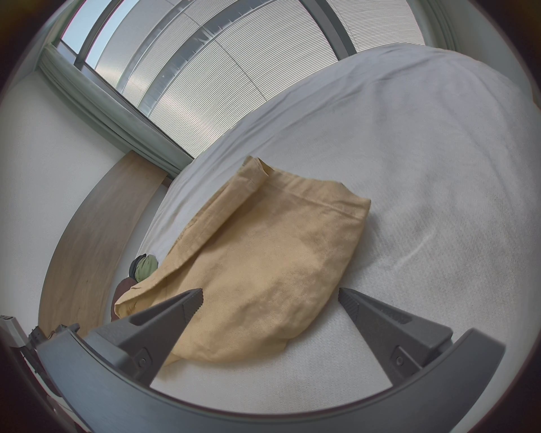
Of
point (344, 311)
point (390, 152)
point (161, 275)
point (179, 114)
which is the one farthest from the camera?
point (179, 114)

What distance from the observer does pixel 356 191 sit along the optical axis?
12.4 cm

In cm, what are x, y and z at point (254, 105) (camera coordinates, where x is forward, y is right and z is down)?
(87.1, -11.2, -77.8)

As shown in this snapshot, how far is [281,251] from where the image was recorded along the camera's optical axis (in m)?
0.128

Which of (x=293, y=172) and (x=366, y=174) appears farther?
(x=293, y=172)

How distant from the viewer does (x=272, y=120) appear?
40.2 centimetres

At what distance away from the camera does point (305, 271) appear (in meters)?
0.101

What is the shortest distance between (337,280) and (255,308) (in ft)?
0.220

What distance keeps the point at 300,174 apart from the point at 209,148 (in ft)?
2.856

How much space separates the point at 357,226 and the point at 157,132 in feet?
4.387

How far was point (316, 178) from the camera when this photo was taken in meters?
0.164

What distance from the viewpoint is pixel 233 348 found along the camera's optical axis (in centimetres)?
9.2

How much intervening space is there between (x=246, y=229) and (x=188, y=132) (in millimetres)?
1187

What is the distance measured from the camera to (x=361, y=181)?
0.125 m

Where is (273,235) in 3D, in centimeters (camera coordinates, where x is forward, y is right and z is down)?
(14.5, 0.4, 1.9)

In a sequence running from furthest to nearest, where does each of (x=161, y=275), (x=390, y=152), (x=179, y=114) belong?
(x=179, y=114) > (x=161, y=275) > (x=390, y=152)

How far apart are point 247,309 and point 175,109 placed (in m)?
1.287

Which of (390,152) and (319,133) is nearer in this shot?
(390,152)

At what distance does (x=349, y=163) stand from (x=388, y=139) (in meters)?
0.058

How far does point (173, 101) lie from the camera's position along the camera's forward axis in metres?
0.754

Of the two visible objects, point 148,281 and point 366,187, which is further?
point 148,281

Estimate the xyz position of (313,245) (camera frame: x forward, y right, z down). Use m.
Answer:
(0.110, 0.034, 0.023)

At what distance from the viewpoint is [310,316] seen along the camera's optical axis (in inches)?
3.41
